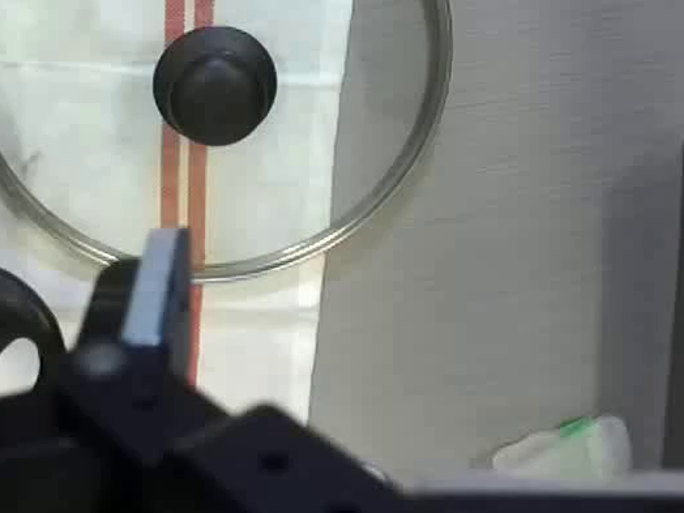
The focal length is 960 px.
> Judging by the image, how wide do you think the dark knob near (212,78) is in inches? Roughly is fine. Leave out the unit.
2
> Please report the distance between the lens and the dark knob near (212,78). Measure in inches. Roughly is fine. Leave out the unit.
17
